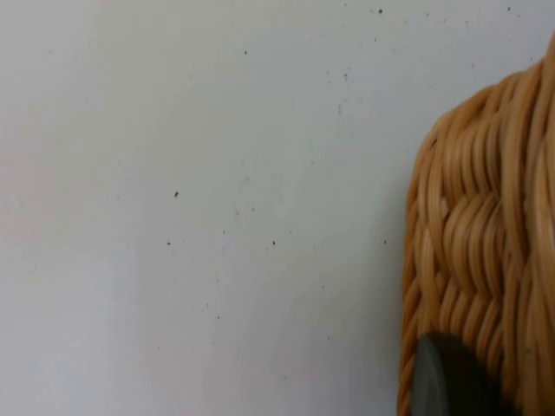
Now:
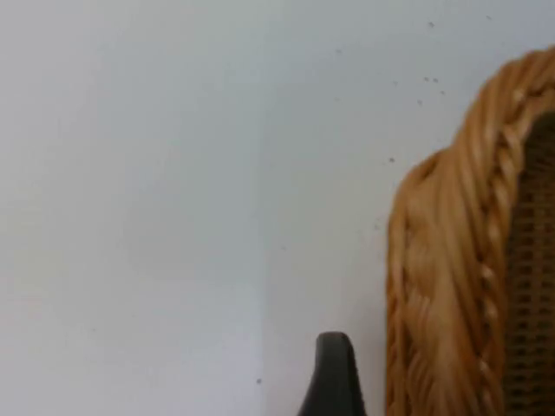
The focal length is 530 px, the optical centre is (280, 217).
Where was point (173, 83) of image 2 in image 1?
out of view
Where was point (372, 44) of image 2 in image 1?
out of view
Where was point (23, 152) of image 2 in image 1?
out of view
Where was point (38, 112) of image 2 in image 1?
out of view
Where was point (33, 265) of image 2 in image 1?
out of view
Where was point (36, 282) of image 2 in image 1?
out of view
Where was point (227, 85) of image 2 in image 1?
out of view
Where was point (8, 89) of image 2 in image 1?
out of view
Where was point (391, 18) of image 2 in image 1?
out of view
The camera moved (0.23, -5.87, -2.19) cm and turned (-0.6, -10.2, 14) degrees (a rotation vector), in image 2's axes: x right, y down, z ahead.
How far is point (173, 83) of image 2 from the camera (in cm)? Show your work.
Match in image 1: out of view, so can't triangulate
Depth by eye ≈ 16.3 cm
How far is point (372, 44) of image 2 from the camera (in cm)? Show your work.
Match in image 1: out of view, so can't triangulate
Depth by eye ≈ 18.8 cm
